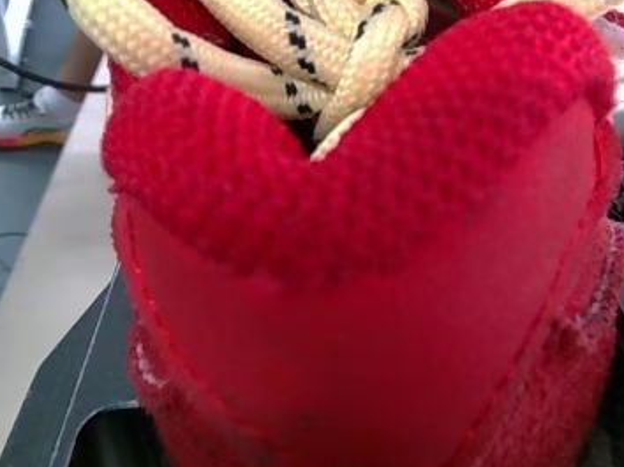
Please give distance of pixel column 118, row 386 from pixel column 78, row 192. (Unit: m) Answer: roughly 0.403 m
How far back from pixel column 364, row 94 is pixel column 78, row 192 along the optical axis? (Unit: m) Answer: Pixel column 78, row 192 sits 0.381 m further back.
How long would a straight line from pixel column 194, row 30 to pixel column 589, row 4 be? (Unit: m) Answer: I get 0.037 m.
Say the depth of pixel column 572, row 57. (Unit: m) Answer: Around 0.058 m.
